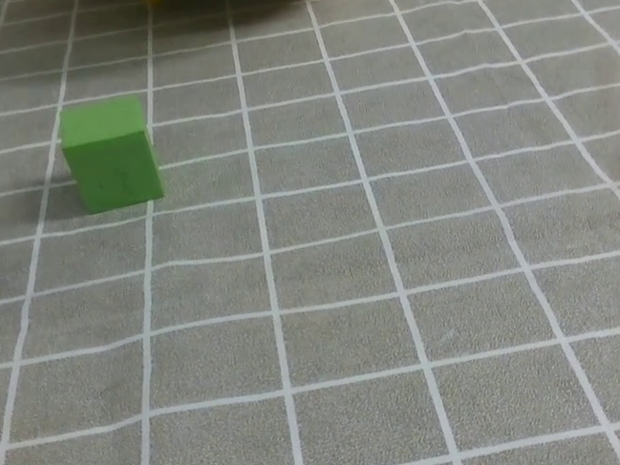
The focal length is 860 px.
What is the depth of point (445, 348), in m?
0.306
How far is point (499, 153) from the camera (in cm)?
39.5
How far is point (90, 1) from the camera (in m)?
0.585
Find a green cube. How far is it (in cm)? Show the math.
Location: (104, 140)
Opposite edges: (95, 102), (121, 206)
Size in pixels = sqrt((121 - 95)**2 + (206 - 102)**2) = 107 px
True size ~ 4.9 cm
Depth = focal length * true size / size in pixels = 860 * 4.9 / 107 = 39.4 cm
